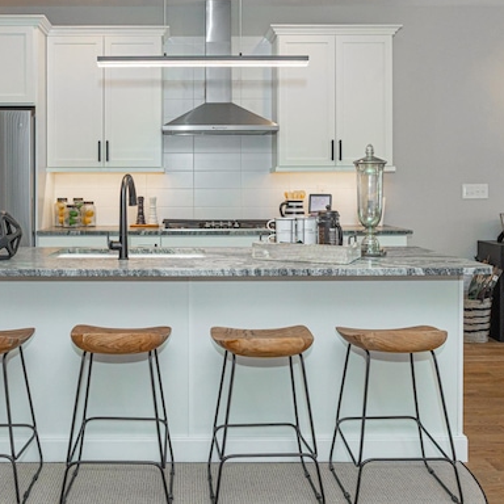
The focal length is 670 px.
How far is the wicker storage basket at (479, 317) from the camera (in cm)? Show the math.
Endpoints: (477, 299), (477, 343)
Actual span ≈ 33.2 cm
Apparent span = 343 − 299 = 44 px
Distance = focal length × actual span ÷ apparent span = 670 × 33.2 ÷ 44 = 505.5 cm
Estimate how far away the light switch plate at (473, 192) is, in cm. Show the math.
Endpoints: (461, 191), (488, 191)
Actual span ≈ 22.2 cm
Apparent span = 488 − 461 = 27 px
Distance = focal length × actual span ÷ apparent span = 670 × 22.2 ÷ 27 = 550.9 cm
